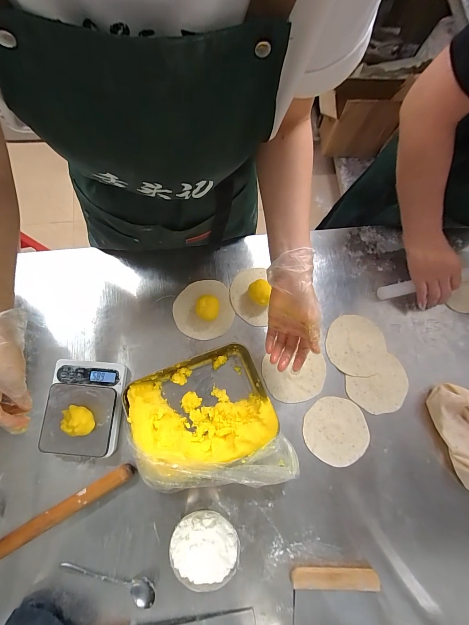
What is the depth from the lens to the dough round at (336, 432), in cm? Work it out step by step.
Edge pixels: (336, 396), (337, 467)
Actual size across the view ≈ 13.9 cm
Apparent size = √((337 − 336)² + (467 − 396)²) = 71 px
Focal length ≈ 270 px
Depth = focal length × actual size / apparent size = 270 × 13.9 / 71 = 52.9 cm
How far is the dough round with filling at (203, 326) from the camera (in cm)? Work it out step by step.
Edge pixels: (172, 310), (234, 310)
Actual size across the view ≈ 12.7 cm
Apparent size = 234 − 172 = 62 px
Depth = focal length × actual size / apparent size = 270 × 12.7 / 62 = 55.3 cm
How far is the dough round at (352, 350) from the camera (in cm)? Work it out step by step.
Edge pixels: (355, 314), (355, 377)
Actual size across the view ≈ 12.9 cm
Apparent size = 377 − 314 = 63 px
Depth = focal length × actual size / apparent size = 270 × 12.9 / 63 = 55.3 cm
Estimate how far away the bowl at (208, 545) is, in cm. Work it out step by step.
Edge pixels: (204, 510), (204, 591)
Actual size across the view ≈ 14.1 cm
Apparent size = 591 − 510 = 81 px
Depth = focal length × actual size / apparent size = 270 × 14.1 / 81 = 47.0 cm
